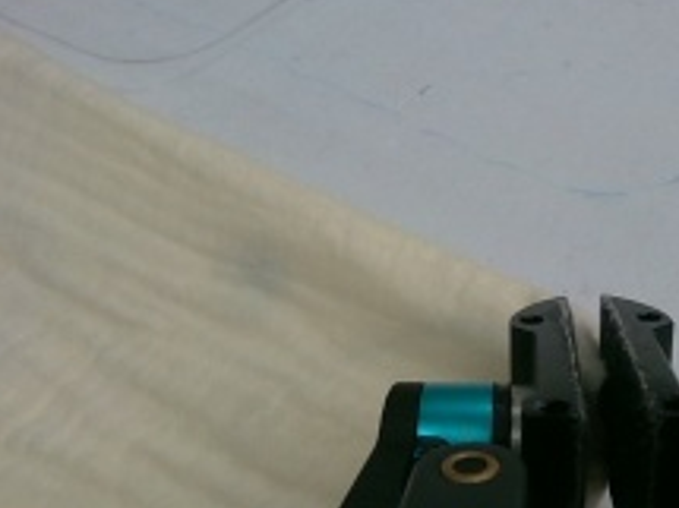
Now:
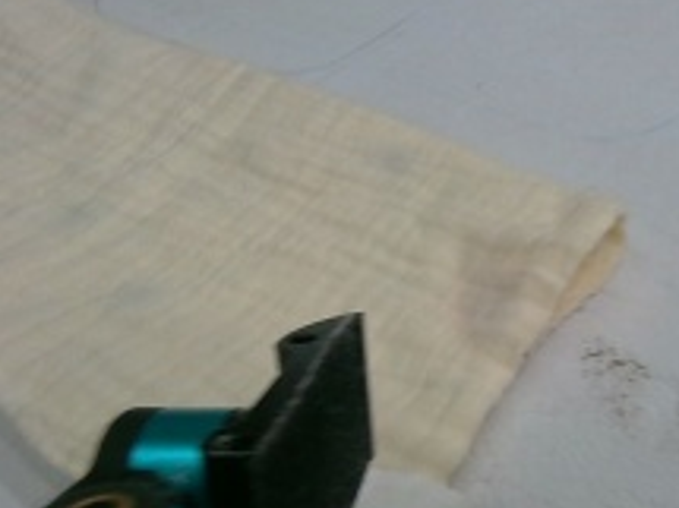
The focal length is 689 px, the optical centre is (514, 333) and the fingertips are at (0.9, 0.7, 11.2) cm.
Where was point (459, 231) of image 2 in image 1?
[355, 421]
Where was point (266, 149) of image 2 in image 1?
[56, 235]
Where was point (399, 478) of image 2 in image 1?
out of view
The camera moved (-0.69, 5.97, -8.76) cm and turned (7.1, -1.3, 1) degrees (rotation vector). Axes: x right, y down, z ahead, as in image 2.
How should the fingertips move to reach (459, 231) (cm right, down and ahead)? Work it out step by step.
In image 1: (355, 421)
Lens distortion: small
Without the rotation = (355, 421) rotated by (-7.1, 1.3, -1) degrees = (370, 512)
Disparity in y = 512 - 231 = 281 px
Pixels from centre = 512 - 333 = 179 px
Depth = (focal length * move down - pixels from centre * move ahead) / disparity = (689 * 5.97 - 179 * (-8.76)) / 281 = (4113.33 - (-1568.04)) / 281 = 5681.37 / 281 = 20.2 cm
Right of the camera = (x - centre x) * depth / focal length = (459 - 514) * 20.2 / 689 = -1.6 cm
Down from the camera = (y - centre y) * depth / focal length = (231 - 333) * 20.2 / 689 = -3.0 cm
From the fingertips = (right, down, depth) - fingertips = (-1.6, -3.0, 20.2) - (0.9, 0.7, 11.2) = (-2.5, -3.7, 9.0) cm
Between the fingers? no
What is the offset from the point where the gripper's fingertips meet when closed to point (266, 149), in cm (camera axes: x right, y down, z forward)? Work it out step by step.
In image 1: (56, 235)
Lens distortion: small
Without the rotation = (56, 235) rotated by (-7.1, 1.3, -1) degrees = (81, 329)
Disparity in x = 81 - 266 = -185 px
Pixels from centre = 81 - 514 = -433 px
Depth = (focal length * move right - pixels from centre * move ahead) / disparity = (689 * (-0.69) - (-433) * (-8.76)) / (-185) = (-475.41 - 3793.08) / (-185) = -4268.49 / (-185) = 23.1 cm
Right of the camera = (x - centre x) * depth / focal length = (266 - 514) * 23.1 / 689 = -8.3 cm
Down from the camera = (y - centre y) * depth / focal length = (149 - 333) * 23.1 / 689 = -6.2 cm
From the fingertips = (right, down, depth) - fingertips = (-8.3, -6.2, 23.1) - (0.9, 0.7, 11.2) = (-9.2, -6.9, 11.9) cm
Between the fingers? no
